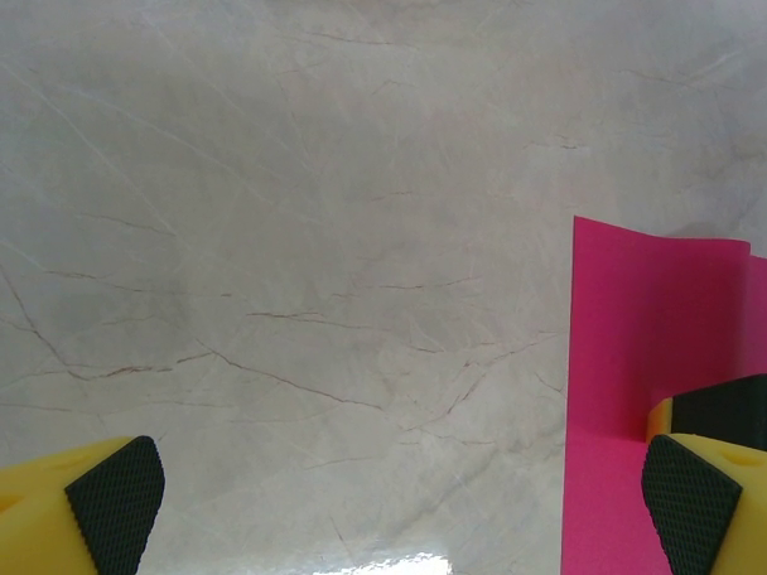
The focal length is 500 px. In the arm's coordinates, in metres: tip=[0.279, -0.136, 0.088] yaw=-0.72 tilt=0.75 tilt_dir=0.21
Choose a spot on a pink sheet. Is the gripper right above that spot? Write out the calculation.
Pink sheet: at (676, 315)
Going straight down, the gripper lands at: (286, 412)
Offset right in the picture ≈ 0.198 m
Offset up in the picture ≈ 0.033 m
Picture right, in the arm's axes = (cos(yaw), sin(yaw)) = (cos(-0.72), sin(-0.72)) = (0.752, -0.659)
Picture up, in the arm's axes = (-sin(yaw), cos(yaw)) = (0.659, 0.752)
Move = offset right × picture right + offset up × picture up = 0.198 × (0.752, -0.659) + 0.033 × (0.659, 0.752) = (0.171, -0.106) m
Goal = tip + move = (0.279, -0.136) + (0.171, -0.106) = (0.450, -0.242) m
Length of the move = √(0.171² + (-0.106)²) = 0.201 m
Lined up (within 0.02 m)? 0.201 ≥ 0.02, so no
